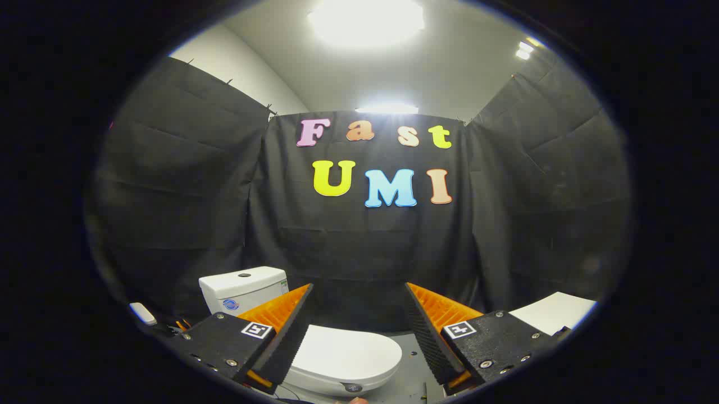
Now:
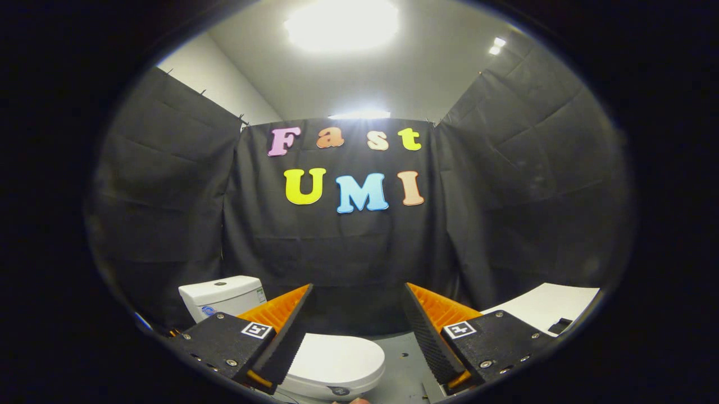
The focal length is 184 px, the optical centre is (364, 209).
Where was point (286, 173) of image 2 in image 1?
[315, 163]
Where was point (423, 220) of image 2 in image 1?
[450, 220]
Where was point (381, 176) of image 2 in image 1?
[410, 172]
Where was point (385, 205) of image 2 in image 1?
[413, 202]
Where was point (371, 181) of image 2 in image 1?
[400, 177]
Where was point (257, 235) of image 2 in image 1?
[282, 225]
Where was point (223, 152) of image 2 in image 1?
[251, 141]
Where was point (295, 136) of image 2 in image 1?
[325, 127]
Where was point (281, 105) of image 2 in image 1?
[308, 97]
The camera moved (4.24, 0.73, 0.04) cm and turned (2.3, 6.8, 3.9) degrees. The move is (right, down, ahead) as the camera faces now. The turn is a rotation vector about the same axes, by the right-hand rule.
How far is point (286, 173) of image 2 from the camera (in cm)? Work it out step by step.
Same point in image 1: (315, 163)
Lens distortion: too large to triangulate
Depth by eye ≈ 133.4 cm
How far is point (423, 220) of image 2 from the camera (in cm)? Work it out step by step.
Same point in image 1: (450, 220)
Lens distortion: small
Corrected for the turn = (450, 220) rotated by (-2.3, -6.8, -3.9) degrees = (426, 222)
Parallax in x = 426 - 423 = 3 px, too small to triangulate
Depth by eye ≈ 124.7 cm
